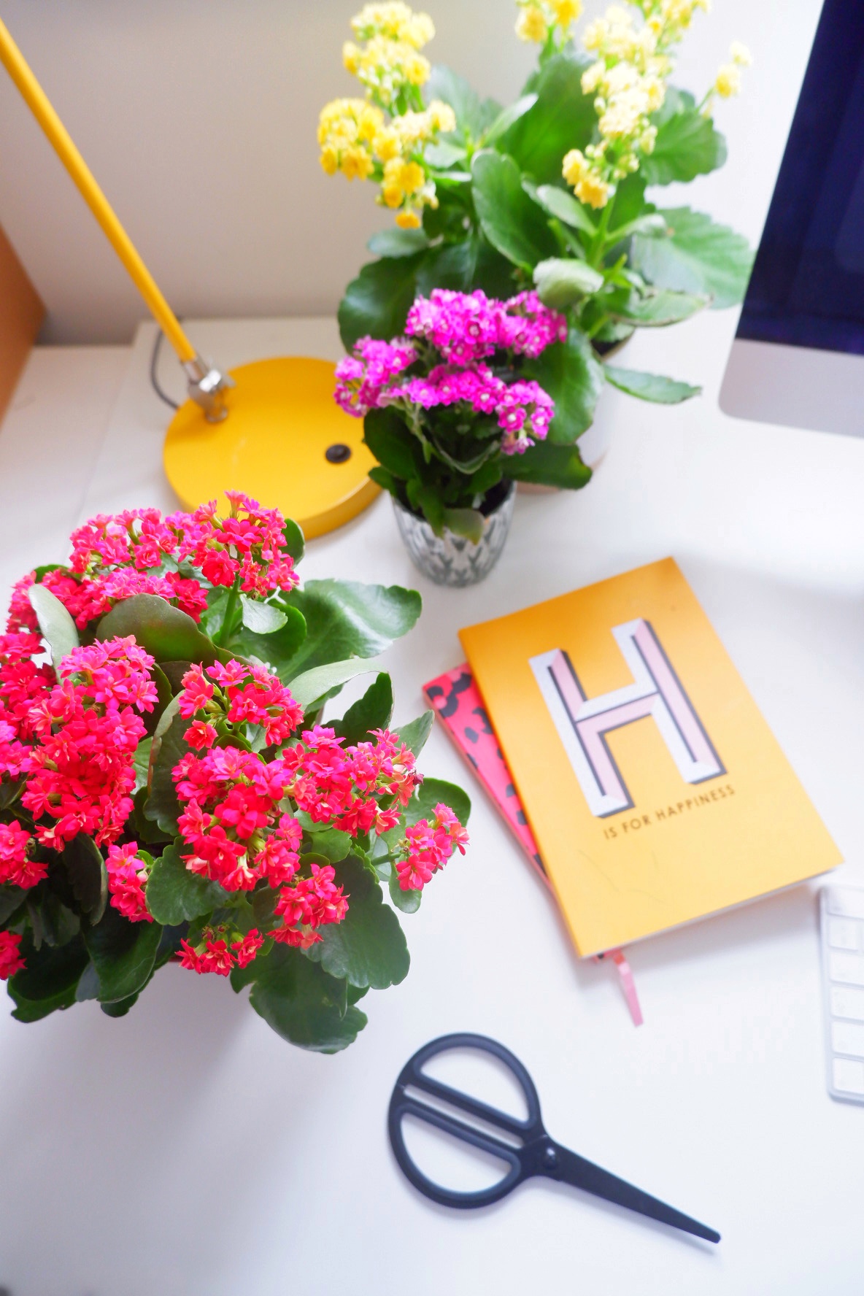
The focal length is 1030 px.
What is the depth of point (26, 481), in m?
0.782
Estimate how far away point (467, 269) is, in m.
0.600
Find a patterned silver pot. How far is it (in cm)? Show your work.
Position in the image: (454, 547)
Endpoints: (409, 549), (506, 539)
Apparent span = √((506 - 409)² + (549 - 539)²) = 98 px
Actual span ≈ 6.1 cm
Distance from the camera = focal length · actual span / apparent span = 1030 · 6.1 / 98 = 64.1 cm
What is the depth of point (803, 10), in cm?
65.5
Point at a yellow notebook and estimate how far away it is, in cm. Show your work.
Position in the image: (643, 757)
Endpoints: (549, 601), (728, 905)
Apparent span = √((728 - 549)² + (905 - 601)²) = 353 px
Actual span ≈ 20.3 cm
Distance from the camera = focal length · actual span / apparent span = 1030 · 20.3 / 353 = 59.2 cm
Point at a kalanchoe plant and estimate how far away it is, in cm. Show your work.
Position in the image: (460, 406)
Endpoints: (452, 530), (468, 295)
Apparent span = √((468 - 452)² + (530 - 295)²) = 236 px
Actual span ≈ 12.6 cm
Distance from the camera = focal length · actual span / apparent span = 1030 · 12.6 / 236 = 55.0 cm
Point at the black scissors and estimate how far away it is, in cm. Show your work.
Position in the image: (504, 1138)
Endpoints: (395, 1086), (719, 1239)
Apparent span = √((719 - 395)² + (1239 - 1086)²) = 358 px
Actual span ≈ 17.8 cm
Distance from the camera = focal length · actual span / apparent span = 1030 · 17.8 / 358 = 51.2 cm
